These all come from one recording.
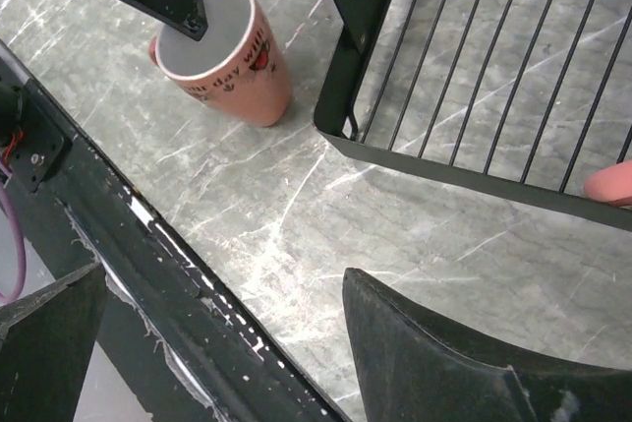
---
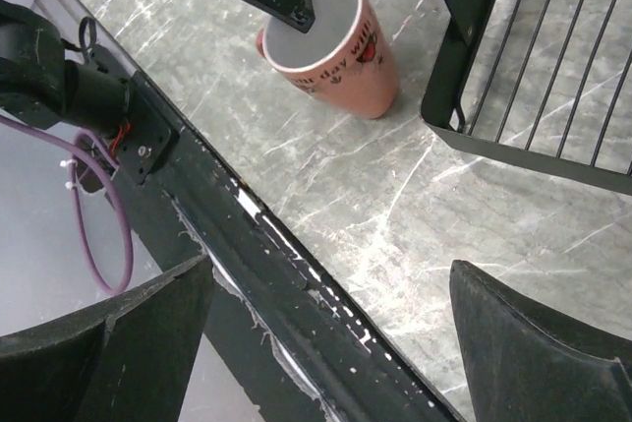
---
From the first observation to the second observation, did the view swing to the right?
No.
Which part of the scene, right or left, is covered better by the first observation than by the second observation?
Right.
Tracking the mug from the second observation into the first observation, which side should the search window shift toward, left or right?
Left.
